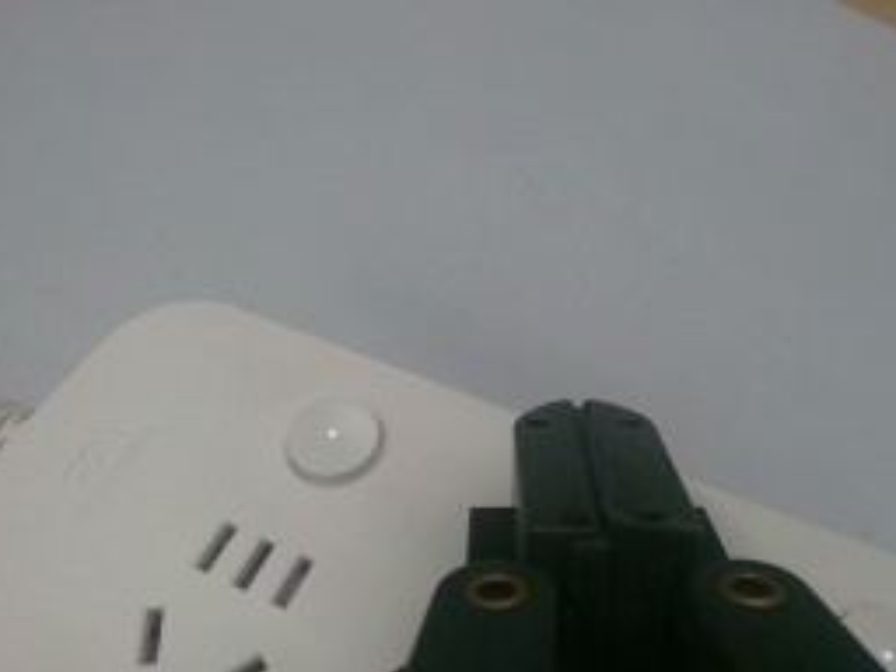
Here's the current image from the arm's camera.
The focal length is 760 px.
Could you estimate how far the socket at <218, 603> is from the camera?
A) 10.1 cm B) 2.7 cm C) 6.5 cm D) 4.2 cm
A)
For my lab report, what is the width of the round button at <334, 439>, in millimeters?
15 mm
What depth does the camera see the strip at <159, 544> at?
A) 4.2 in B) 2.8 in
A)
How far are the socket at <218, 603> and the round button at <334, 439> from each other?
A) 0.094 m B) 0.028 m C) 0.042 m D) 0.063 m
B)
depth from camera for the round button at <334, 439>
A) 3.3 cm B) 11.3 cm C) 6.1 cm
B)
